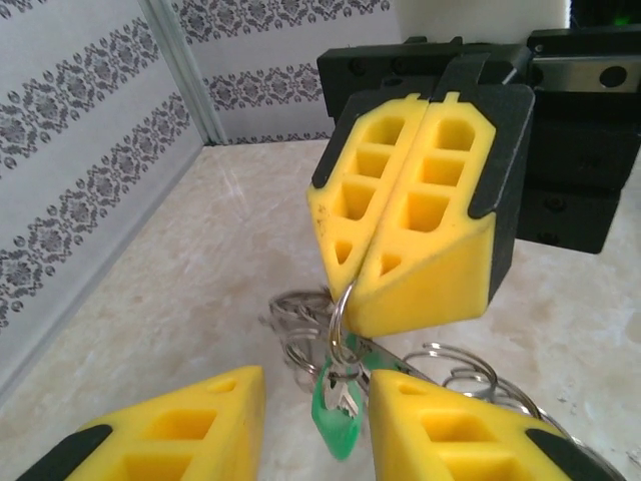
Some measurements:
Q1. distance from camera to the spot at pixel x=612, y=296, in centimetres? Number only.
A1. 36.7

Q2. Of the two, the spot at pixel x=588, y=64 and the spot at pixel x=635, y=321, which is closest to the camera?
A2. spot at pixel x=588, y=64

Q3. From where this photo was taken, how far away is the spot at pixel x=503, y=319, in centimetres? Number only.
A3. 37.5

Q4. Figure out the depth difference between the spot at pixel x=190, y=168 and the closer spot at pixel x=307, y=173
(Unit: centimetres) Number only.
A4. 10.2

Q5. Does the spot at pixel x=195, y=261 fall at a range of less than 100cm from the camera?
A5. Yes.

Q6. Estimate the true distance between the spot at pixel x=503, y=319 and the spot at pixel x=195, y=261. (Unit: centimetres) Number only.
A6. 38.4

Q7. How far are the spot at pixel x=588, y=64 and the spot at pixel x=190, y=168 from each other, in centimetres? Number only.
A7. 70.3

